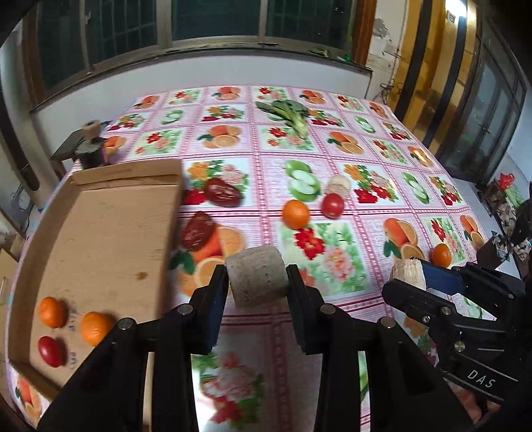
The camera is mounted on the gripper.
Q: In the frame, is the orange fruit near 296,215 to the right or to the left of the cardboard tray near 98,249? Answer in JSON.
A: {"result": "right"}
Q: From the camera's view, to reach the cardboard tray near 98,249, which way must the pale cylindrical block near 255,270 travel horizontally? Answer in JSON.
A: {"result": "left"}
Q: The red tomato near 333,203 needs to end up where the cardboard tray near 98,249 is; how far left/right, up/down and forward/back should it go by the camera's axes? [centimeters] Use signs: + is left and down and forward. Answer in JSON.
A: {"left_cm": 27.5, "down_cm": 5.5, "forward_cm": -4.3}
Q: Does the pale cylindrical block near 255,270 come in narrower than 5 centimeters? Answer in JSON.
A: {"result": true}
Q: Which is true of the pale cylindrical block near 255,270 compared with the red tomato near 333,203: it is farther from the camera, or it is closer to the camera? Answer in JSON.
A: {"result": "closer"}
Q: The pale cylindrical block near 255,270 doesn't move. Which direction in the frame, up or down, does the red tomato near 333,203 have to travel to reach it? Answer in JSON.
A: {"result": "down"}
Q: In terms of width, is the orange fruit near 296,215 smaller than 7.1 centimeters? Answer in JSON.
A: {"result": true}
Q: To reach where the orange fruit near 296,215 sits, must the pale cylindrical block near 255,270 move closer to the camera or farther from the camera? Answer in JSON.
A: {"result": "farther"}
